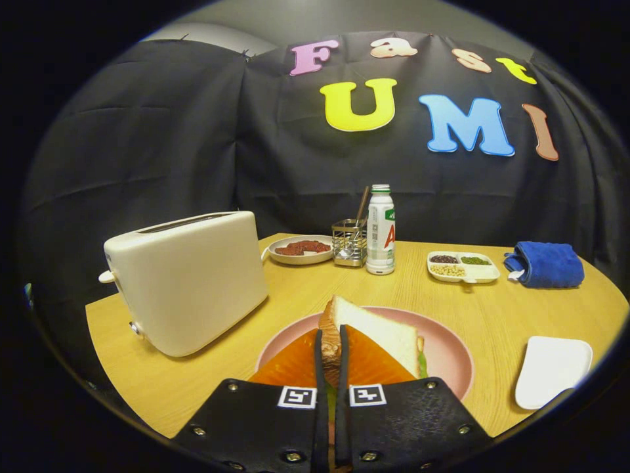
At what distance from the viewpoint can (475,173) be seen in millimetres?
516

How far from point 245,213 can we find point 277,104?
30.44 inches

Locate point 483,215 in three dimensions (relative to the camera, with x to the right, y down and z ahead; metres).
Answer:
(0.561, -0.084, 0.536)

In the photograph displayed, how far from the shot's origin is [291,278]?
441 mm

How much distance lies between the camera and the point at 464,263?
37.1cm

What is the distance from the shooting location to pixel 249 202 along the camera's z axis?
91.2cm

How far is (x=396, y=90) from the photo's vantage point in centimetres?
54.8

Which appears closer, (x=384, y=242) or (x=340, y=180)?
(x=384, y=242)

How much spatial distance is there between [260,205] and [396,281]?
0.69m

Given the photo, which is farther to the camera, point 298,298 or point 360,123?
point 360,123

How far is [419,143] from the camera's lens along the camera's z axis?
58.0cm

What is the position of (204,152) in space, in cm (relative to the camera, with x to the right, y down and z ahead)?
(-46.4, -39.4, 71.8)

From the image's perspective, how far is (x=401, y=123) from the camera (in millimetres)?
583

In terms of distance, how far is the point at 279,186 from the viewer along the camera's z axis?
0.83m

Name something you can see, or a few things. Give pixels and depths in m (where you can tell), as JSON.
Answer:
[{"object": "pink plate", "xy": [449, 351], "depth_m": 0.153}, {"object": "wooden worktop", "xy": [498, 309], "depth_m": 0.215}, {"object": "white tray", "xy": [554, 371]}, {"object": "white toaster", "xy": [189, 279], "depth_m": 0.203}, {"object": "bread slice", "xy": [383, 332]}]

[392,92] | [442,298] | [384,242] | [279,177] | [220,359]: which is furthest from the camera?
[279,177]

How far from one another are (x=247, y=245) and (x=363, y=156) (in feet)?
1.87

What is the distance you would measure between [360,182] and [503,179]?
52.6 cm
